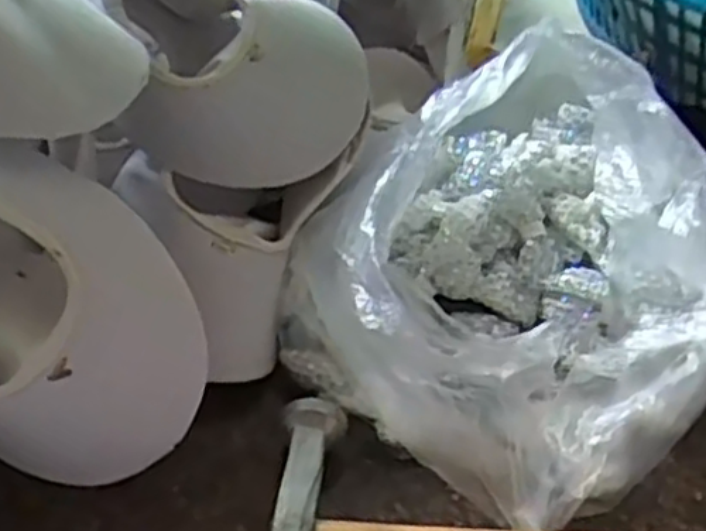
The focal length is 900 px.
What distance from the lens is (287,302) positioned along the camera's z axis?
44.1cm

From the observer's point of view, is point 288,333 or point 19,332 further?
point 288,333

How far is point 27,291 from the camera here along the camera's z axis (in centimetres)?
36.2

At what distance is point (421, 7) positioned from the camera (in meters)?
0.573

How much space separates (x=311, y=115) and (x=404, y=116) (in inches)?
3.96

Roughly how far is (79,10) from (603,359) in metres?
0.275

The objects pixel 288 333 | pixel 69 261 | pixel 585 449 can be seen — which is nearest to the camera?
pixel 69 261

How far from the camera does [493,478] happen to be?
37.5 cm

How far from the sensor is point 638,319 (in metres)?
0.455

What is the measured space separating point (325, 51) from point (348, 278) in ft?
0.475

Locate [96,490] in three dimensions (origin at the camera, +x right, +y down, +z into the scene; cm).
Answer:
(-11.0, 9.6, 37.1)

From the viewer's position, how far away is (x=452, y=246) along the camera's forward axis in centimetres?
45.3

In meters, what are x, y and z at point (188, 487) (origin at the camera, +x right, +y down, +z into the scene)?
(-0.071, 0.096, 0.379)

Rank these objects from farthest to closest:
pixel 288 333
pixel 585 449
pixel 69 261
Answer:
pixel 288 333 → pixel 585 449 → pixel 69 261

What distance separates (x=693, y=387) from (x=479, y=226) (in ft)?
0.429

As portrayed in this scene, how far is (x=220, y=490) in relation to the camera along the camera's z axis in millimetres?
381

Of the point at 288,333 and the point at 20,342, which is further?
the point at 288,333

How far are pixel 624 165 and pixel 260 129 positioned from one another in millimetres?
179

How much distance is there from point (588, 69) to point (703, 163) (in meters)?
0.079

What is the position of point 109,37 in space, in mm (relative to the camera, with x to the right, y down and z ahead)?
(-101, -94, 366)

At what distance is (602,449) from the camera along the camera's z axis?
383 mm

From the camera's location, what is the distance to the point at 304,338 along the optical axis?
42.2cm

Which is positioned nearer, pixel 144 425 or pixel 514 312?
pixel 144 425
